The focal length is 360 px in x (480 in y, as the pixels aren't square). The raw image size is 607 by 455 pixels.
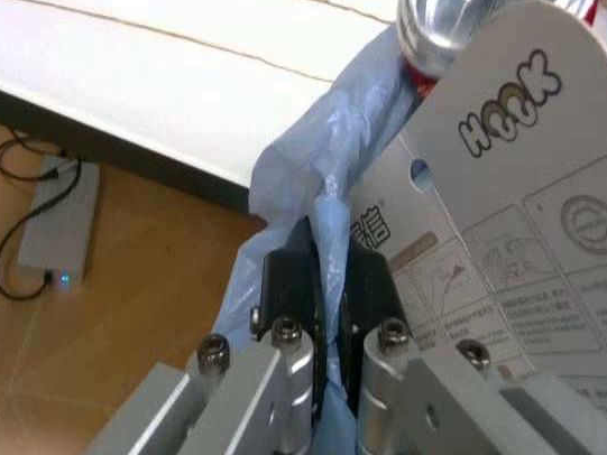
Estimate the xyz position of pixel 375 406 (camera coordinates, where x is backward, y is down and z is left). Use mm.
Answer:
(-89, 33, -18)

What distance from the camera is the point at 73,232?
0.888 m

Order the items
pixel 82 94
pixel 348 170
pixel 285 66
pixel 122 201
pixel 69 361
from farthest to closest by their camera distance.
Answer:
1. pixel 122 201
2. pixel 69 361
3. pixel 285 66
4. pixel 82 94
5. pixel 348 170

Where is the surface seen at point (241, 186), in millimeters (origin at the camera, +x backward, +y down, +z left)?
(-244, -20, 41)

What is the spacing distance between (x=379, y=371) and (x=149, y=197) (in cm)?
108.3

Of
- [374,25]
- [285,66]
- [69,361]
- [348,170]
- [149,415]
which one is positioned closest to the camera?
[149,415]

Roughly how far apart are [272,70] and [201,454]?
0.247m

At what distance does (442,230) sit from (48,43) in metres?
0.231

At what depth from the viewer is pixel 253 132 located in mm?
245

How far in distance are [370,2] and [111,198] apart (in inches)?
34.88

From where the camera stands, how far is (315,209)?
118 mm

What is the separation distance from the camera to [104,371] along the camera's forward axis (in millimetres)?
834

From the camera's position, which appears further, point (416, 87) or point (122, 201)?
point (122, 201)

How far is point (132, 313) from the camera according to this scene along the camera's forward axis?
2.992ft

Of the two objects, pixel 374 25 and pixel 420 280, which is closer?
pixel 420 280

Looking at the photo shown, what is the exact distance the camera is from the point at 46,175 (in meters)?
0.910

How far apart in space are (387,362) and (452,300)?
0.052m

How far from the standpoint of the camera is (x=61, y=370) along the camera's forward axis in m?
0.799

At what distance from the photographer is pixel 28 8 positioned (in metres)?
0.214

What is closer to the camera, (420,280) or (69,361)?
(420,280)

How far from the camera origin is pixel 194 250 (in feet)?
3.443

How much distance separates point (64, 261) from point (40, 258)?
0.164 ft

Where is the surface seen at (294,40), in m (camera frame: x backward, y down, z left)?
(-0.301, -0.114, 0.007)
